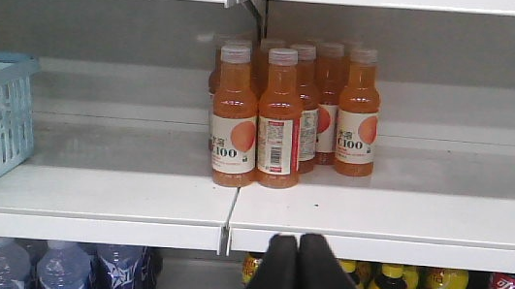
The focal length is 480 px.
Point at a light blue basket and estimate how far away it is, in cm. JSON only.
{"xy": [10, 70], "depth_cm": 63.3}
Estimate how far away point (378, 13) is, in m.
0.826
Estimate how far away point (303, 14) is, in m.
0.837
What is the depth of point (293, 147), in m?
0.677
